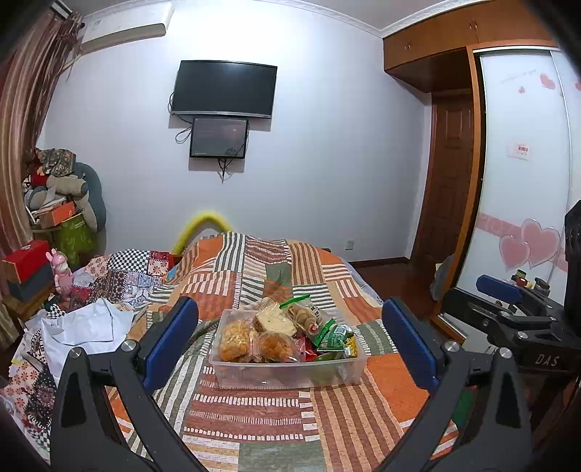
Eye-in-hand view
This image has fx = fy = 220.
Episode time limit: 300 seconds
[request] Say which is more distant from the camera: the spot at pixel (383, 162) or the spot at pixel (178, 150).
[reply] spot at pixel (383, 162)
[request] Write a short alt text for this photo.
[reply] A clear plastic bin of packaged food sits on a patterned bedspread in a bedroom, framed by a black gripper.
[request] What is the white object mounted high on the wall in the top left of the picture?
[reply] An air conditioner unit
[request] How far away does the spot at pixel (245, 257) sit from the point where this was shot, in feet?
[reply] 2.6
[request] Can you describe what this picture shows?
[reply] It shows a bedroom with a bed covered in a patchwork-patterned cloth, a bin of bagged food on top, screens on the white wall behind, and black robotic parts in the foreground.
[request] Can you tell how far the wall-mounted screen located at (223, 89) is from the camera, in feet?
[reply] 4.1
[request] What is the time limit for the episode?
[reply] 300 seconds
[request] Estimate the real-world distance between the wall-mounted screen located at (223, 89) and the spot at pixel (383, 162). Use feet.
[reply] 5.0
